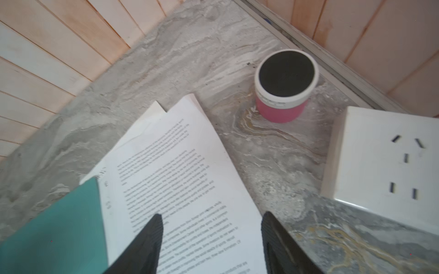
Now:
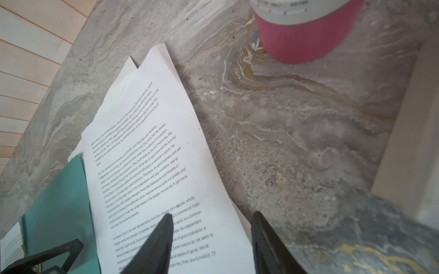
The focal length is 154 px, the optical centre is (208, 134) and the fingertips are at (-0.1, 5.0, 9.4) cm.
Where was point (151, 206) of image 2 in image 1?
[181, 215]
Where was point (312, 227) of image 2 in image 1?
[292, 219]
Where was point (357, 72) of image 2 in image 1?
[308, 131]
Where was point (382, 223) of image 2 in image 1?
[326, 212]
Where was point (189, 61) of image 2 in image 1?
[208, 111]
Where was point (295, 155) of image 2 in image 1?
[280, 175]
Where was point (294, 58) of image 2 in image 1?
[277, 120]
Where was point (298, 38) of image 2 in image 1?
[280, 113]
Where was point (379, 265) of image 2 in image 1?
[327, 236]
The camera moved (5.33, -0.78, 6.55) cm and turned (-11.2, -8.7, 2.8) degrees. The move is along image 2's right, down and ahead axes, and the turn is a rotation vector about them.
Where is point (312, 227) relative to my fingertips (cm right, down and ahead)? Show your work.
In image 1: (292, 219)
Lens distortion: small
With the camera's turn undone = (292, 219) rotated by (11.2, 8.7, -2.8) degrees = (320, 185)
Disparity in y = 185 - 227 = -42 px
Pixels from centre = 185 - 134 = 51 px
Depth = (focal length * move down - pixels from centre * move ahead) / disparity = (154 * (-0.78) - 51 * 6.55) / (-42) = (-120.12 - 334.05) / (-42) = -454.17 / (-42) = 10.8 cm
Right of the camera ~ 7.4 cm
Down from the camera ~ 6.1 cm
From the fingertips = (right, down, depth) - fingertips = (7.4, 6.1, 10.8) - (-0.1, 5.0, 9.4) = (7.5, 1.1, 1.4) cm
Between the fingers? no
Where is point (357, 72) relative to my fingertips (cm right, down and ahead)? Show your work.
In image 1: (308, 131)
Lens distortion: small, but non-square pixels can throw off triangulation
Depth ~ 9.7 cm
Right of the camera ~ 9.5 cm
Down from the camera ~ -3.7 cm
From the fingertips = (right, down, depth) - fingertips = (9.5, -3.7, 9.7) - (-0.1, 5.0, 9.4) = (9.6, -8.7, 0.3) cm
Between the fingers? no
